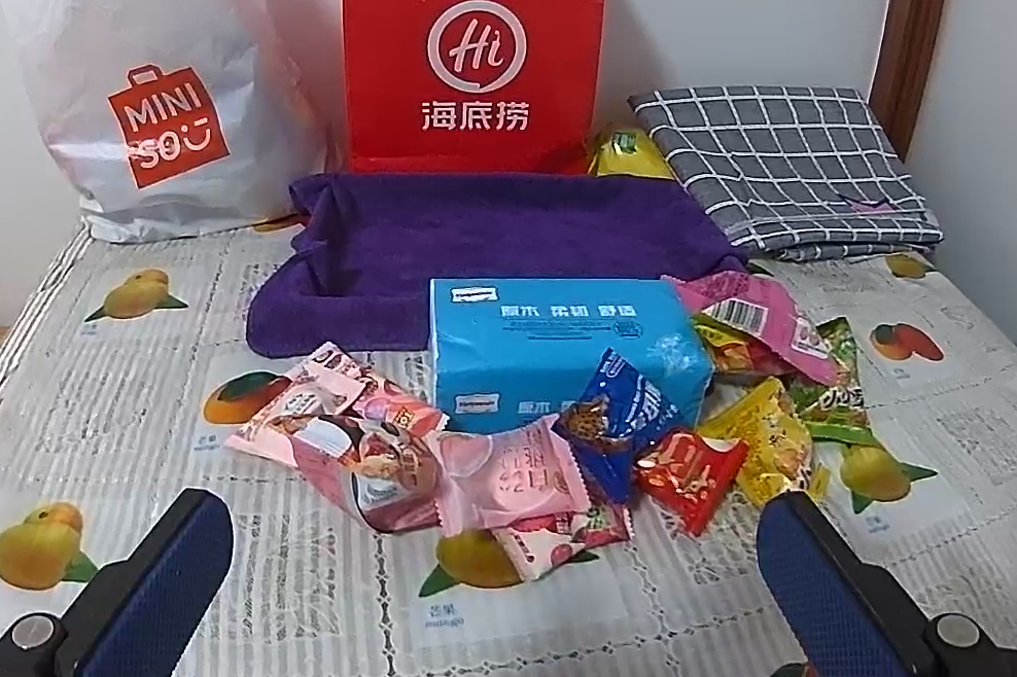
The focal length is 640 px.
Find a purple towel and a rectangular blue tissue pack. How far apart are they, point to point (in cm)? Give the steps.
Purple towel: at (383, 235), depth ≈ 53.2 cm
Rectangular blue tissue pack: at (515, 346), depth ≈ 33.3 cm
Offset across the image ≈ 13.5 cm
Depth offset = 53.2 − 33.3 = 19.9 cm
Distance = √(offset across the image² + depth offset²) = √(13.5² + 19.9²) = 24.0 cm
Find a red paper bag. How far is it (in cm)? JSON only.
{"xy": [475, 21], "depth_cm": 49.1}
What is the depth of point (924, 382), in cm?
41.2
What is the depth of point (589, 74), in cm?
53.6
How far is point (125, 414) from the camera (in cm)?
34.5
